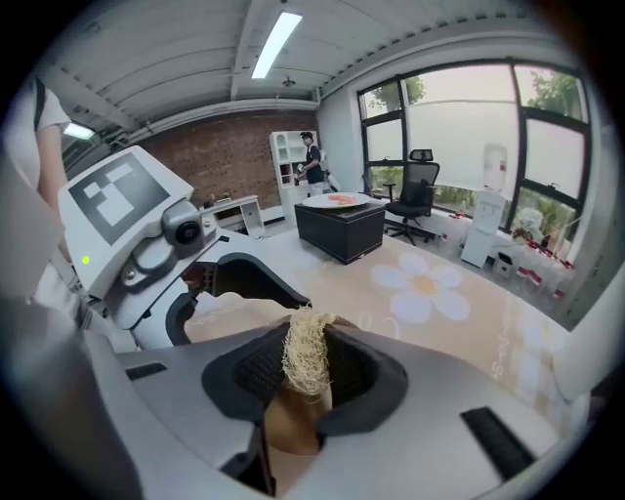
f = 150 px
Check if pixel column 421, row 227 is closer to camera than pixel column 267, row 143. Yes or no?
Yes.
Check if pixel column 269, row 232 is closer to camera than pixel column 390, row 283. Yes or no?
No.
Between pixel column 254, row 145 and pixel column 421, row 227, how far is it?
10.9 feet.
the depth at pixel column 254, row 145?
8.2 feet.
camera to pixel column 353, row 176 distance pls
9.2 feet.
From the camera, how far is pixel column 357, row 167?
8.7 feet.
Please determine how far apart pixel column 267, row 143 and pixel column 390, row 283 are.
11.4 feet.
